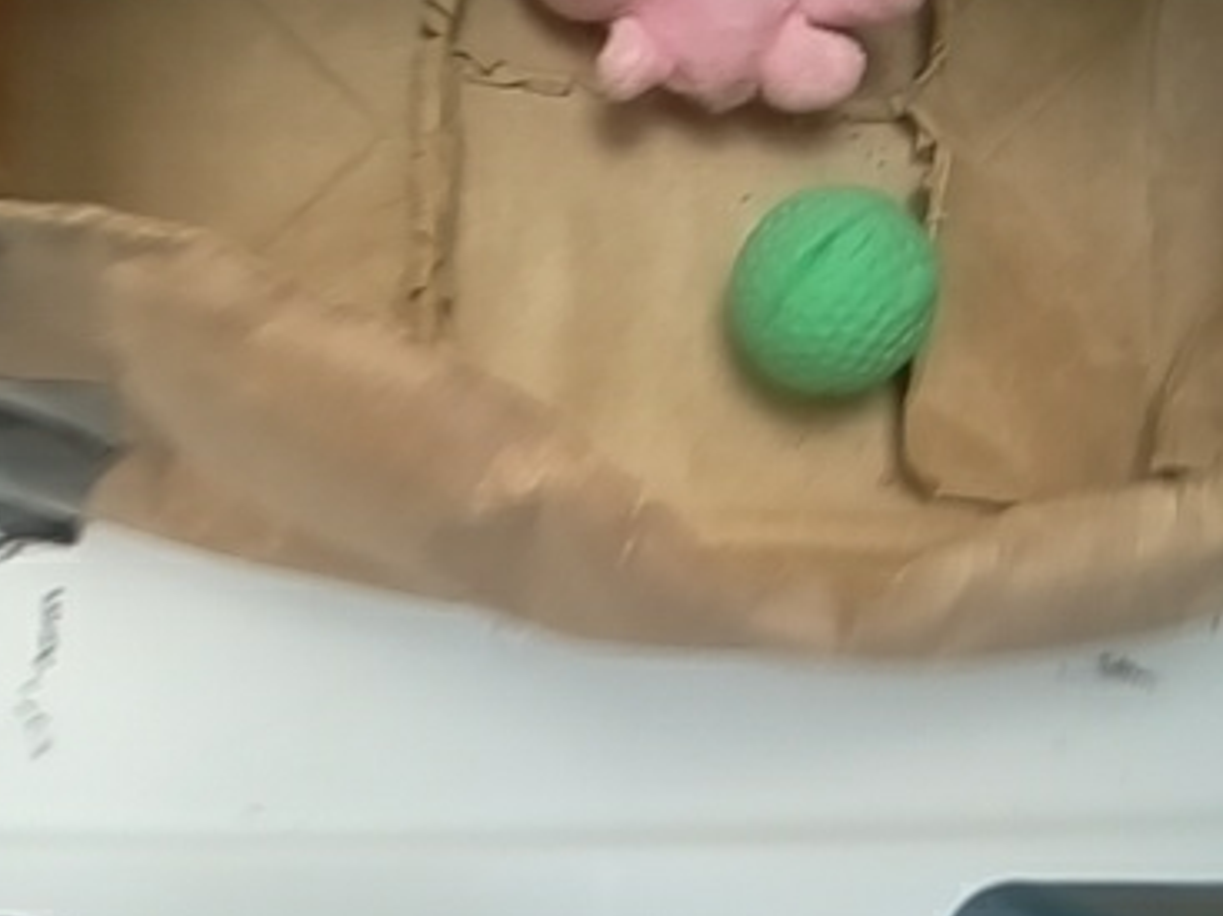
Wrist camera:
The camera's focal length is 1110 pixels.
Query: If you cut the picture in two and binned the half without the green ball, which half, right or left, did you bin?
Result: left
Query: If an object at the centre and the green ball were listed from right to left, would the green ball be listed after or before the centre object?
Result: before
